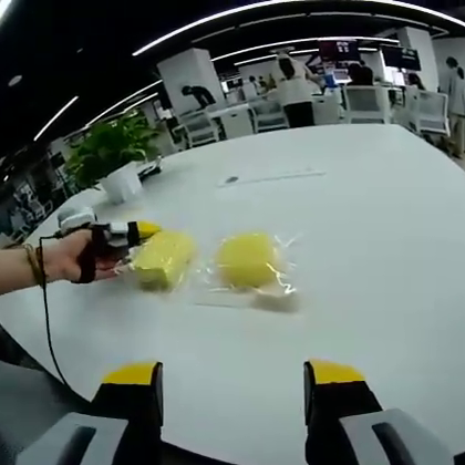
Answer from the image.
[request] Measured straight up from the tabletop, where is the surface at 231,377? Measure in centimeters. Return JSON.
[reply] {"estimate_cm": 0.0}
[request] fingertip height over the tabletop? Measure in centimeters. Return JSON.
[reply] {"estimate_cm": 10.6}
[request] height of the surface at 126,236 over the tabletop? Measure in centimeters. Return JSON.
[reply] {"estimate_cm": 7.7}
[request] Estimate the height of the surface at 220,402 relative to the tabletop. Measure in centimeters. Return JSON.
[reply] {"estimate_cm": 0.0}
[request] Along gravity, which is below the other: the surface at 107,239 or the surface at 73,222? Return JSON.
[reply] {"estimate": "surface at 107,239"}
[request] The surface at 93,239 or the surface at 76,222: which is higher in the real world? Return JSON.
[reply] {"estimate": "surface at 76,222"}
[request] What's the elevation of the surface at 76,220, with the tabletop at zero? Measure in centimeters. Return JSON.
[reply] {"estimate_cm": 14.7}
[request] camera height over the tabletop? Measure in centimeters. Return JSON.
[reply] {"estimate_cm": 23.0}
